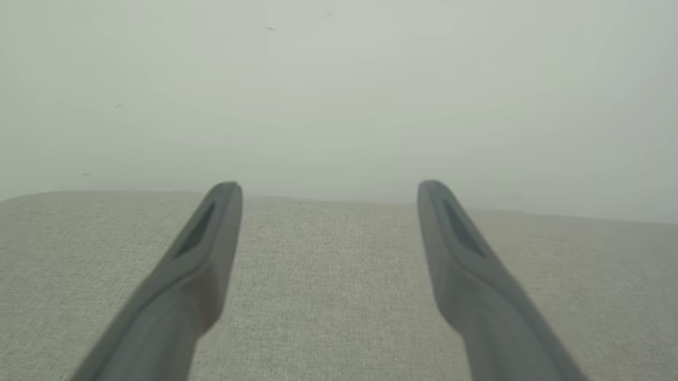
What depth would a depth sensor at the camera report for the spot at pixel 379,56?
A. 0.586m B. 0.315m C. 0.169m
A.
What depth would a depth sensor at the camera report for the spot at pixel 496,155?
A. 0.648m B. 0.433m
A.
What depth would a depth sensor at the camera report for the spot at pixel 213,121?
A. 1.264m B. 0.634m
B.
